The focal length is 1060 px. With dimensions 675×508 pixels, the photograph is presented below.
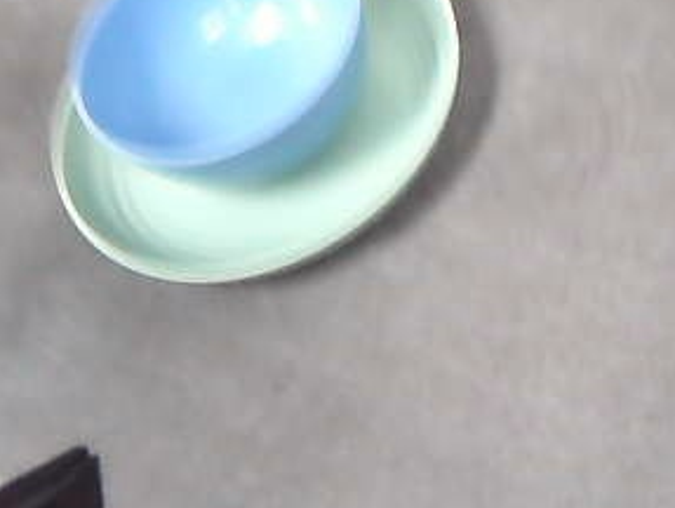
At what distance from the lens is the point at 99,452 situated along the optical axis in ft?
1.534

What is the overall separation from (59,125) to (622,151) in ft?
0.912

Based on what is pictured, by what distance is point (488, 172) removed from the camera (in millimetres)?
463

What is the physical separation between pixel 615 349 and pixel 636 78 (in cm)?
13.1

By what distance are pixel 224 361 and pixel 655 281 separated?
18.6 cm

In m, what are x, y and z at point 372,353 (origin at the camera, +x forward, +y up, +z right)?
(0.441, -0.041, 0.015)

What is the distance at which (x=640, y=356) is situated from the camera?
0.397m

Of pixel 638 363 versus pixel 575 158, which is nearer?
pixel 638 363

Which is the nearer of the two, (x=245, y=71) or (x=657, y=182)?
(x=657, y=182)

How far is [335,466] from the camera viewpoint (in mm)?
424

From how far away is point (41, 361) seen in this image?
0.503 metres

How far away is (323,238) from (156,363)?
9.3 centimetres

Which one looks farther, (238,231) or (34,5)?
(34,5)

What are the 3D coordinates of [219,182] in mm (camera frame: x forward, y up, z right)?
(473, 31, -50)

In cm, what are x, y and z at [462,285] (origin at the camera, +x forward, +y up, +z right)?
(44.0, -1.3, 5.2)

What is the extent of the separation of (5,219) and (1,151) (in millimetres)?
45

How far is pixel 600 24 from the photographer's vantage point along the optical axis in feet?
1.574

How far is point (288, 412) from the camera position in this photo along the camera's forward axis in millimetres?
443

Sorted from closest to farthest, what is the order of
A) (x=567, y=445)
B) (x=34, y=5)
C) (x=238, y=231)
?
(x=567, y=445)
(x=238, y=231)
(x=34, y=5)

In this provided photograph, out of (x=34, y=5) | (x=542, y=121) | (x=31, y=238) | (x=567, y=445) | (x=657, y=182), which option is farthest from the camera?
(x=34, y=5)

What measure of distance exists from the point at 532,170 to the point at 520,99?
40 mm

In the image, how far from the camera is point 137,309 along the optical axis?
19.61 inches

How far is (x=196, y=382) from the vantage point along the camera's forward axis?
1.532 feet
